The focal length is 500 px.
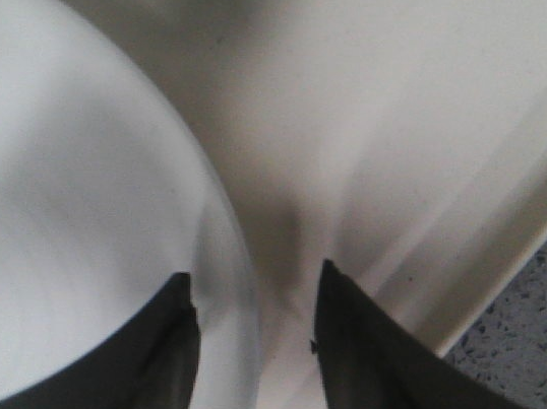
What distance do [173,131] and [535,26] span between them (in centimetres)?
9.0

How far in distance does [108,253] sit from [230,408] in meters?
0.05

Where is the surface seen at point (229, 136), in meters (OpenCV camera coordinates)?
(-0.011, -0.017, 0.123)

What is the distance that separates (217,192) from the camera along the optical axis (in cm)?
12.4

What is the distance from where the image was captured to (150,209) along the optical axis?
0.12 meters

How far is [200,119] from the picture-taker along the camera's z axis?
122 millimetres

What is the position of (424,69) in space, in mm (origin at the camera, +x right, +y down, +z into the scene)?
(37, -33, 122)

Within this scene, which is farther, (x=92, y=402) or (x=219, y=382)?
(x=219, y=382)

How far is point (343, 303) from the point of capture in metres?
0.10

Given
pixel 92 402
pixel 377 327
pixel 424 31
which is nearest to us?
pixel 92 402

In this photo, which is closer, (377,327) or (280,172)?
(377,327)

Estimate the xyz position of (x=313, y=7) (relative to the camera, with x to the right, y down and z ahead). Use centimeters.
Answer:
(0.9, -4.6, 11.6)

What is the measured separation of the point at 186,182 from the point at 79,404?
64 mm

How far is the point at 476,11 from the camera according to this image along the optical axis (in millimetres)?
120

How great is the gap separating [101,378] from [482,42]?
0.11m

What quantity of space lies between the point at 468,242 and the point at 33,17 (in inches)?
4.64

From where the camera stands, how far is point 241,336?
0.13 m

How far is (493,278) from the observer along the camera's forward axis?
0.429ft

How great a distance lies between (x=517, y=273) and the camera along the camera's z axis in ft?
0.45

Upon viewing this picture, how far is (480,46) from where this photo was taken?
0.399ft

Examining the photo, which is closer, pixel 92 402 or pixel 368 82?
pixel 92 402

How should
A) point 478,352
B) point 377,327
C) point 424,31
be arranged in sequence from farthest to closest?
1. point 478,352
2. point 424,31
3. point 377,327

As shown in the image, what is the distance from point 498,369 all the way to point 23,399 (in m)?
0.12
